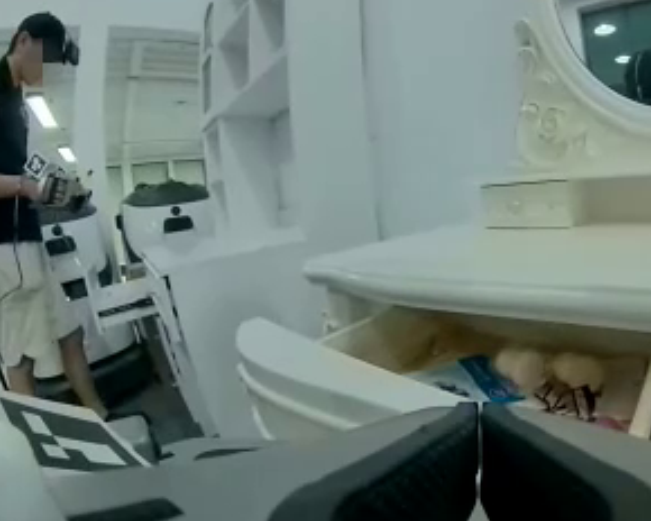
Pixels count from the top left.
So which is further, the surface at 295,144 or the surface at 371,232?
The surface at 371,232

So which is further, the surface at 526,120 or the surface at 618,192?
The surface at 526,120

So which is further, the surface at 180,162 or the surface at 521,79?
The surface at 180,162

